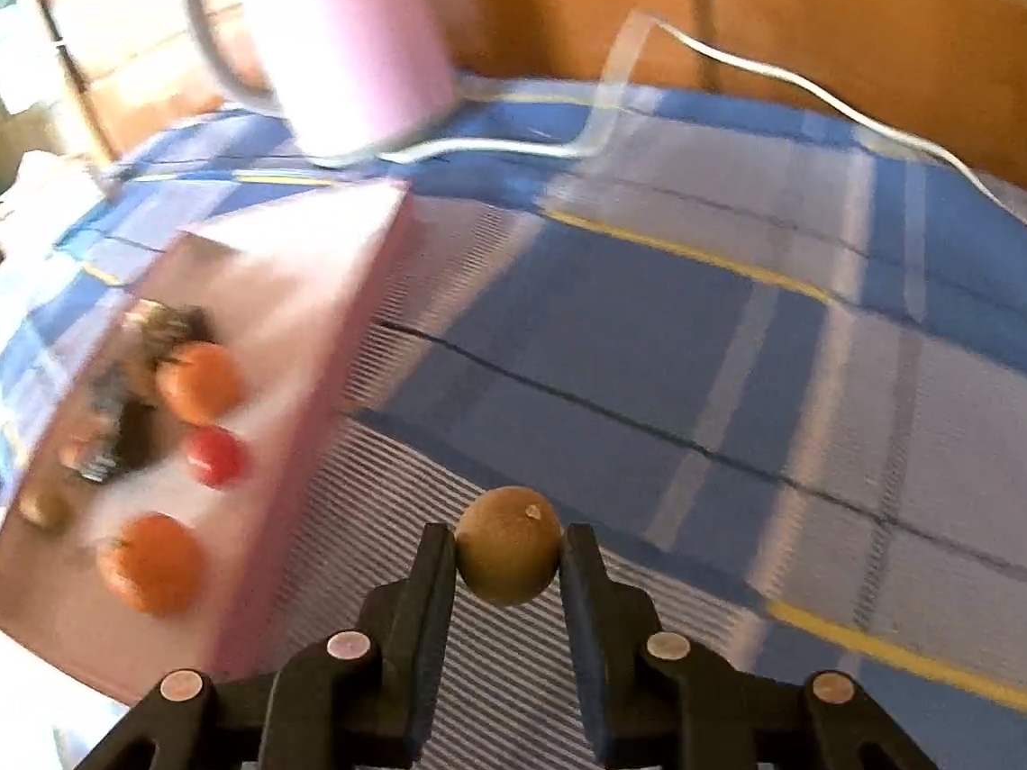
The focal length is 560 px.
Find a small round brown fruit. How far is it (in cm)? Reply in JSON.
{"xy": [505, 546], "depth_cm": 11.2}
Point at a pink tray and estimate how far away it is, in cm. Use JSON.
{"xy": [330, 385], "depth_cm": 22.5}
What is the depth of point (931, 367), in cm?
19.2
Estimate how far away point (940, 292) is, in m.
0.22
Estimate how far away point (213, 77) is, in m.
0.36
